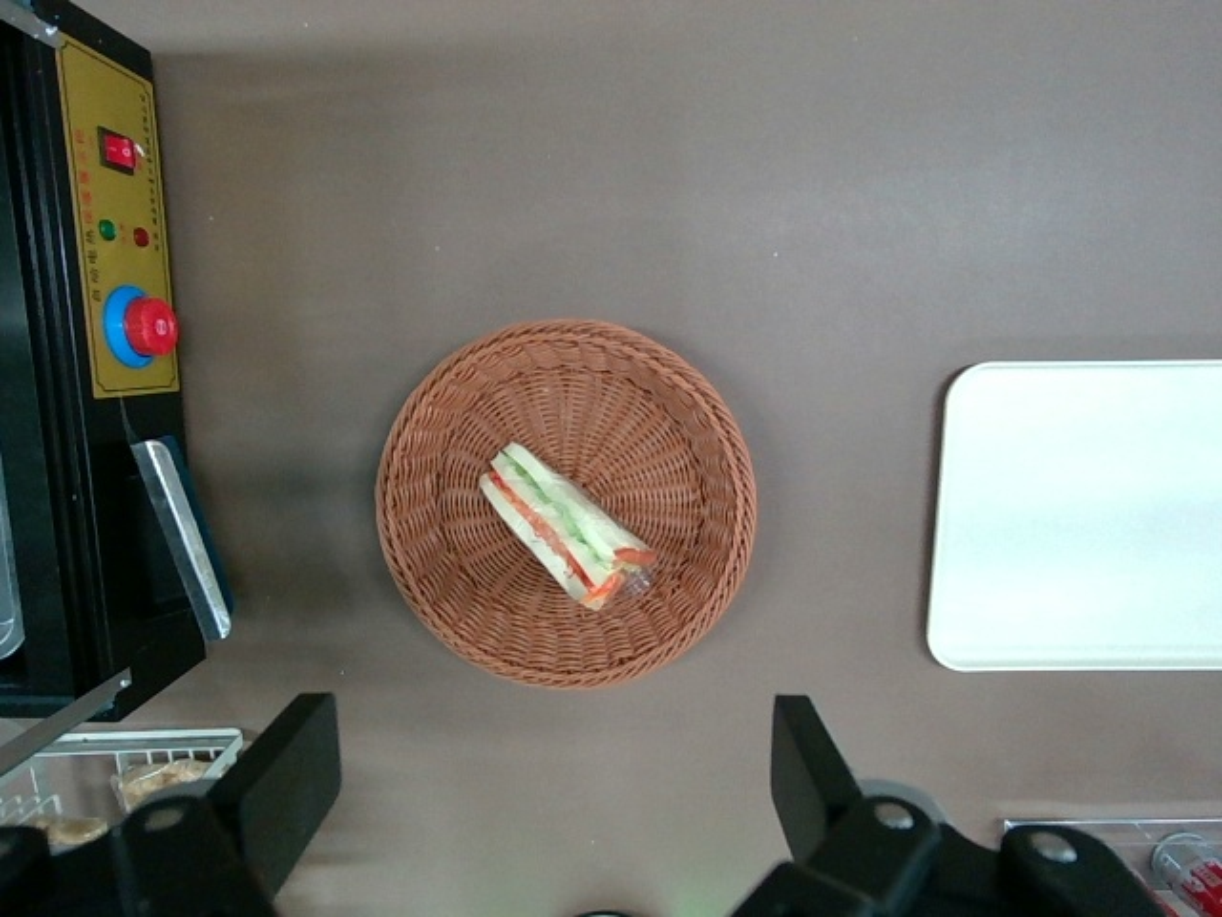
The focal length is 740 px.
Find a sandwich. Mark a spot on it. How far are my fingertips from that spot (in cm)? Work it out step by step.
Where the fingertips would meet: pixel (561, 705), depth ≈ 16.3 cm
Sandwich: pixel (564, 524), depth ≈ 53.1 cm
Ahead = object depth - fingertip depth = 53.1 - 16.3 = 36.8 cm
Right of the fingertips ≈ -2.5 cm
Down from the fingertips ≈ -1.3 cm
Distance = √(ahead² + right² + down²) = √(36.8² + (-2.5)² + (-1.3)²) = 36.9 cm
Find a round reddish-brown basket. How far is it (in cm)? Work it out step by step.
Pixel: (442, 575)
Edge pixels: (377, 505), (755, 505)
Apparent span = 755 - 377 = 378 px
Physical span ≈ 29.0 cm
Depth = focal length · physical span / apparent span = 740 · 29.0 / 378 = 56.8 cm
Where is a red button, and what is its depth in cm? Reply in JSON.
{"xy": [140, 239], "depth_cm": 54.6}
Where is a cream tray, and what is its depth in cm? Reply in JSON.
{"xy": [1081, 516], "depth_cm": 61.4}
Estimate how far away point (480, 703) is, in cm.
66.5
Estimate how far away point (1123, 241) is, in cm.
57.2
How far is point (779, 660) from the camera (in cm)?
64.9
